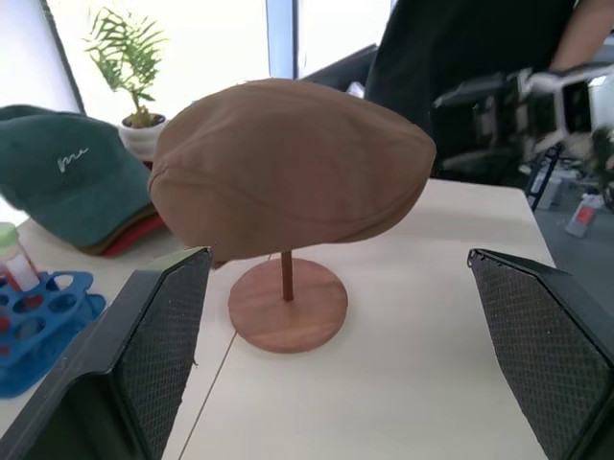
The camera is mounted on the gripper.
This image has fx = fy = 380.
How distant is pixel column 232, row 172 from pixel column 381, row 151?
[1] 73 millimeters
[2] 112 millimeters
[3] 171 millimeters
2
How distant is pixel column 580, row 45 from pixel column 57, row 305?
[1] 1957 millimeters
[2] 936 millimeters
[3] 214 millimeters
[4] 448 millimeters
2
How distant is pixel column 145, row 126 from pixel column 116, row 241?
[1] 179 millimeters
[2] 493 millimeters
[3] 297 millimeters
3
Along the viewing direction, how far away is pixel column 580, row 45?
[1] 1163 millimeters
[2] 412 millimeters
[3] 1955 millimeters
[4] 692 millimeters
4
